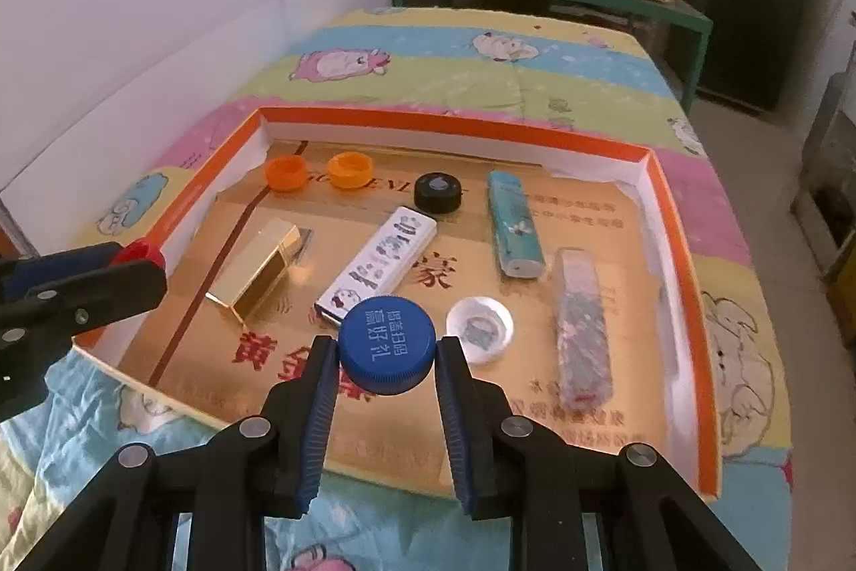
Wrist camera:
(1) If this image were projected onto a see-through screen, is the gold box at (258, 279) on the right or left for viewers on the projector's side? Return JSON.
Solution: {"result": "left"}
(2) In a horizontally flipped, selfie-style version of this photo, is the gold box at (258, 279) on the left or right? Return JSON.
Solution: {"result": "right"}
